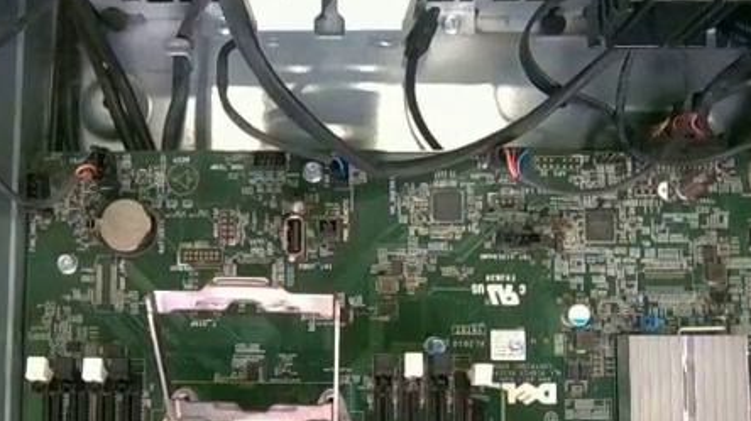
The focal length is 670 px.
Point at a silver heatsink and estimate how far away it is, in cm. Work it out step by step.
Pixel: (684, 384)
Edge pixels: (620, 393), (750, 390)
Size in the image = sqrt((750 - 620)^2 + (393 - 390)^2) = 130 px
True size ≈ 4.7 cm
Distance from the camera = focal length * true size / size in the image = 670 * 4.7 / 130 = 24.2 cm
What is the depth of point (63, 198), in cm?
25.9
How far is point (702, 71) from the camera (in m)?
0.246
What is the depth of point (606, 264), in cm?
25.4
